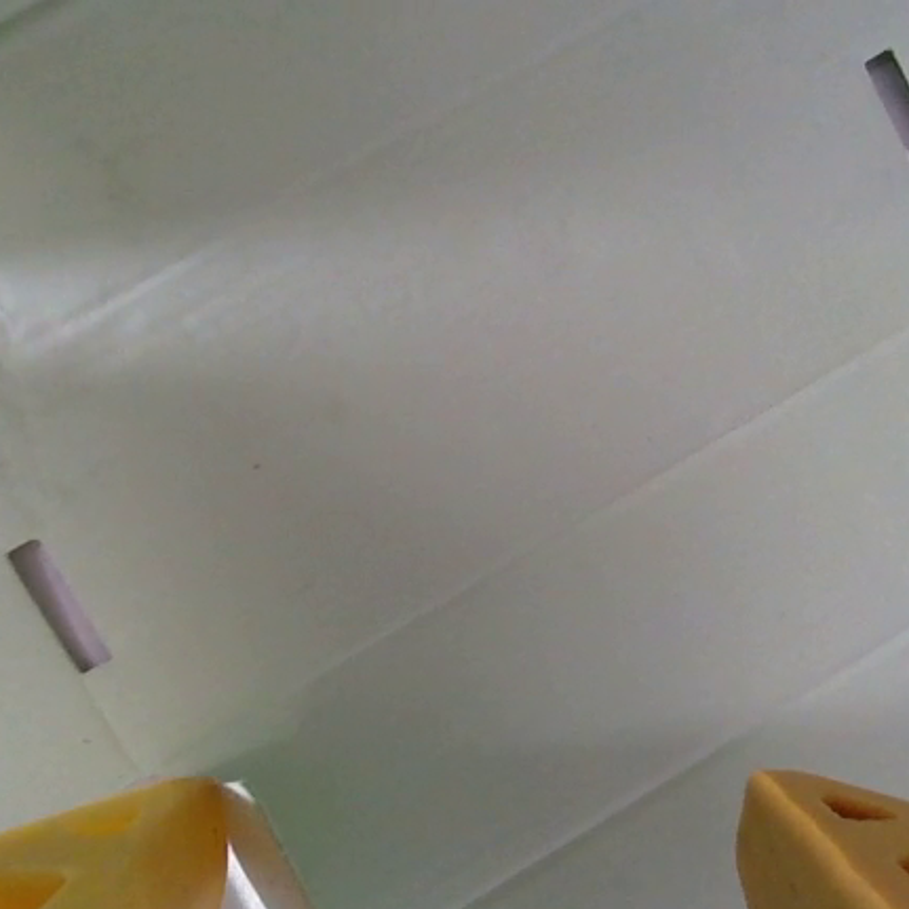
> how should the end effector move to reach the paper box @ x=500, y=422, relative to itself
Answer in centimeters. A rough figure will do.
0 right, then 3 up, then 5 forward
